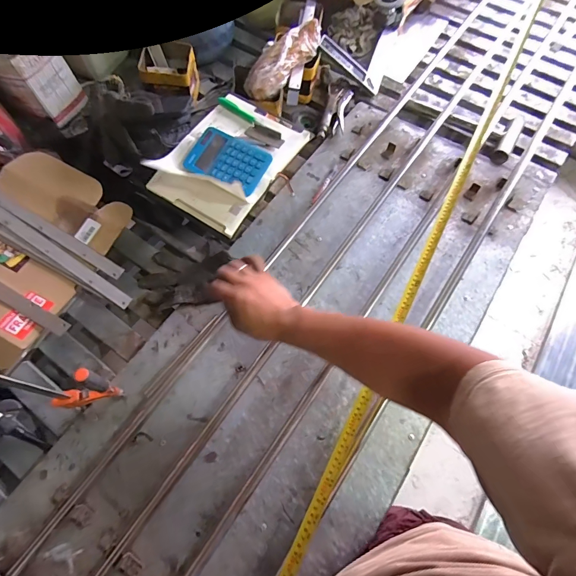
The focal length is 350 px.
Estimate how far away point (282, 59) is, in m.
0.75
